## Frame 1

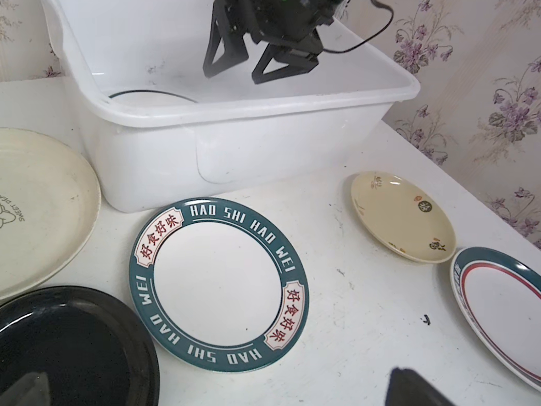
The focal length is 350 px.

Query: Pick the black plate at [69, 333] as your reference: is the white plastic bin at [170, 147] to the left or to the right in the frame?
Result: Right.
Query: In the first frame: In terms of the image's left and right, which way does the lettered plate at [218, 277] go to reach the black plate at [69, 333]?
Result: Left.
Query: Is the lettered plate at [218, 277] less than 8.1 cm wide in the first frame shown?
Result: No.
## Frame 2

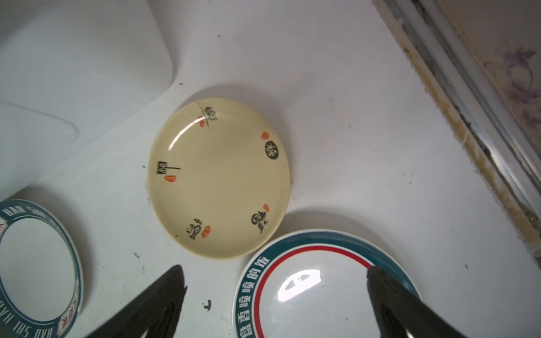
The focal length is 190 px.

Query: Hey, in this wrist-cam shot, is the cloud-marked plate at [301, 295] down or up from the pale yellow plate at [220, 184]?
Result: Down.
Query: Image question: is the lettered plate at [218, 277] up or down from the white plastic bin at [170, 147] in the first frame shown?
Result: Down.
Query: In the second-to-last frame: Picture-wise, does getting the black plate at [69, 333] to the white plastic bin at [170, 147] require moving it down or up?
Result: Up.
